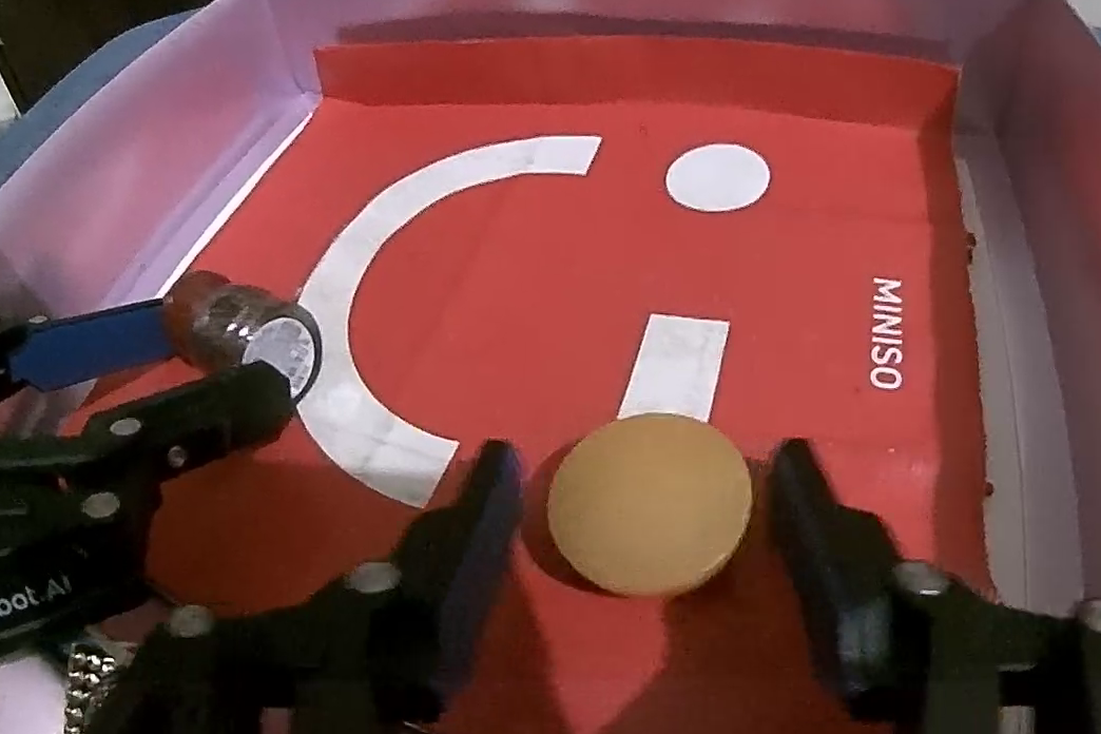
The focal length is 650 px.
The physical width of the round tan disc at x=650, y=504 comes out to 38 millimeters.
Along the camera's viewing axis, the round tan disc at x=650, y=504 is 113 millimeters out.
